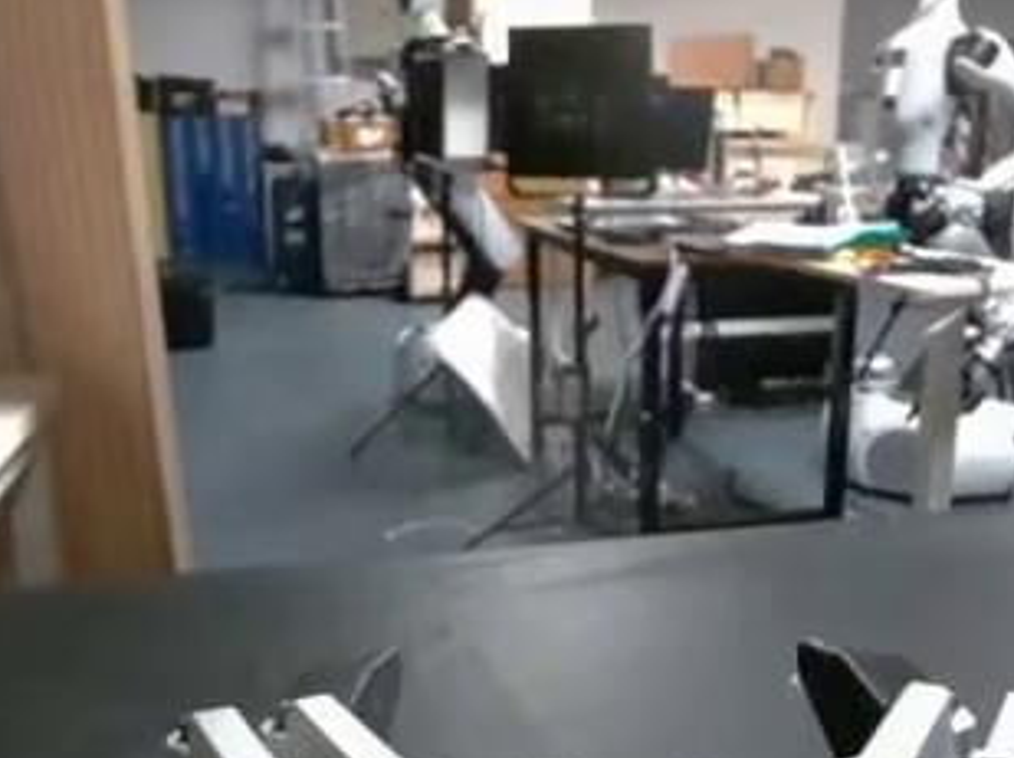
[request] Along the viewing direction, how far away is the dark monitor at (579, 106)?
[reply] 228.6 centimeters
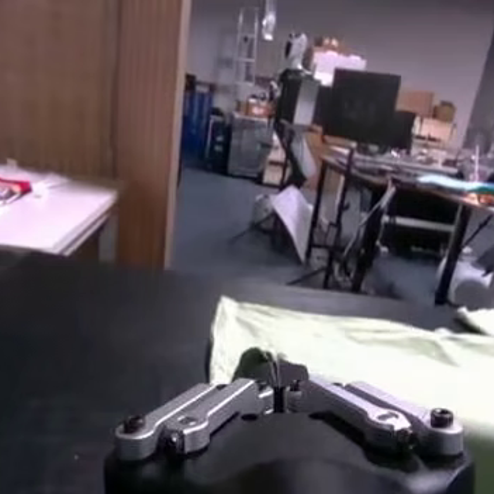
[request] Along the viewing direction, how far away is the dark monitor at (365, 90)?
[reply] 215.2 centimeters
